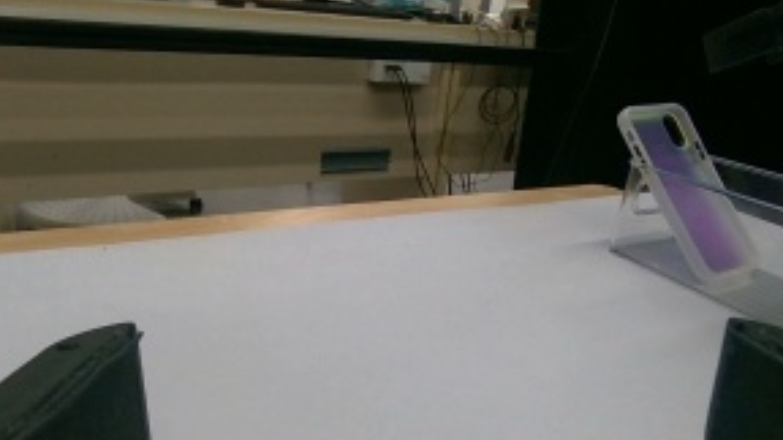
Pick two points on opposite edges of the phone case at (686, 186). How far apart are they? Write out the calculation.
Actual size: about 15.4 cm
Endpoints: (645, 107), (736, 281)
Size in pixels = sqrt((736 - 645)^2 + (281 - 107)^2) = 196 px
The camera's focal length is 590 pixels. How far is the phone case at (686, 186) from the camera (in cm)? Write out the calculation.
Depth = focal length * actual size / size in pixels = 590 * 15.4 / 196 = 46.4 cm
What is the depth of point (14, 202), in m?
1.31
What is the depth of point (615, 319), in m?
0.37
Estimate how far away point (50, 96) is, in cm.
124.3
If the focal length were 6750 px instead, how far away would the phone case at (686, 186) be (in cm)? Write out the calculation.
Depth = focal length * actual size / size in pixels = 6750 * 15.4 / 196 = 530.4 cm
